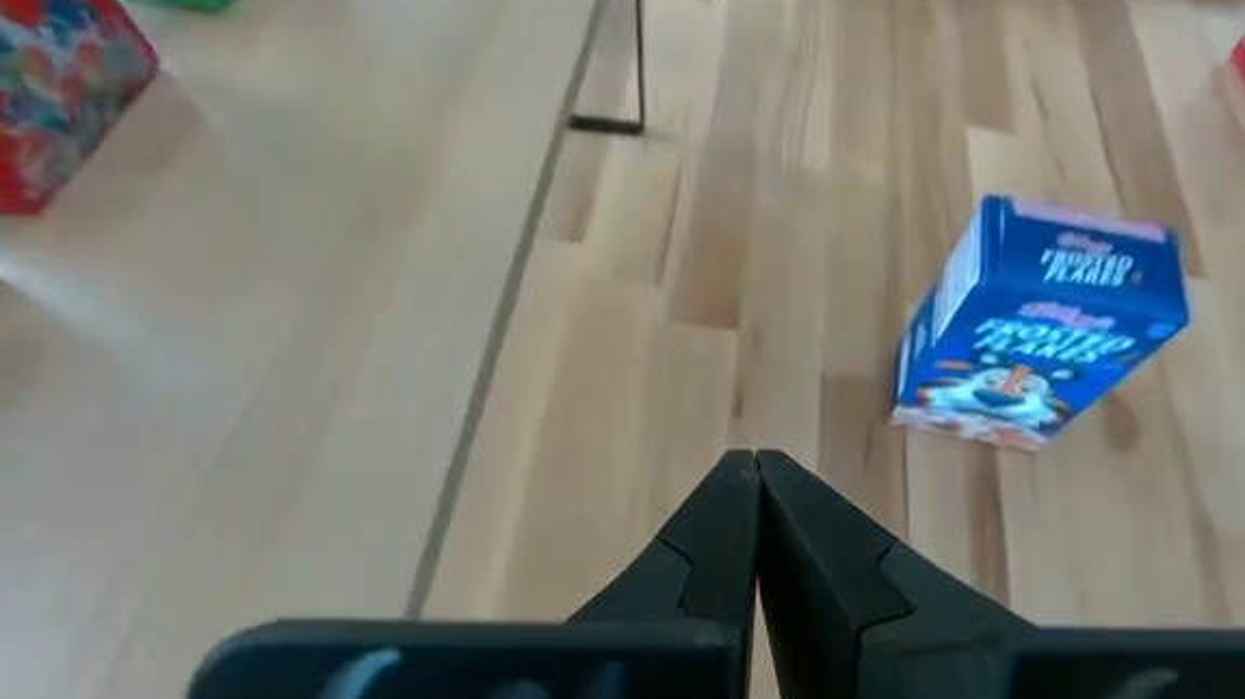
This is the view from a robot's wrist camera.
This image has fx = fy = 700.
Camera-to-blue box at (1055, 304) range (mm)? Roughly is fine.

249

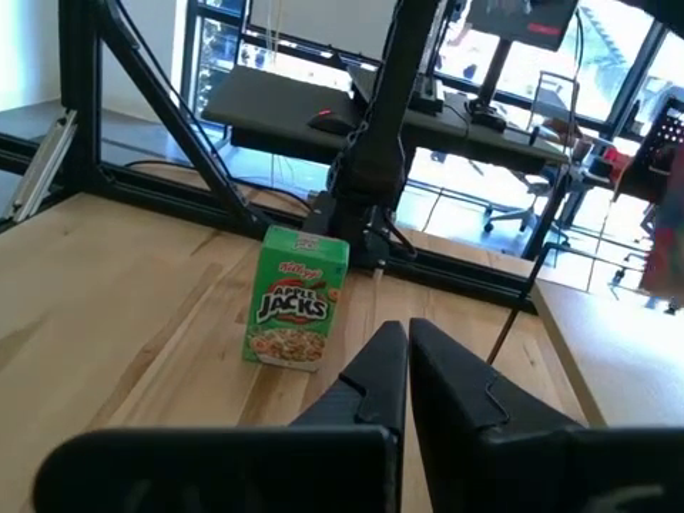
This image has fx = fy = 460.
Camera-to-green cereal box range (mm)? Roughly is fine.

381

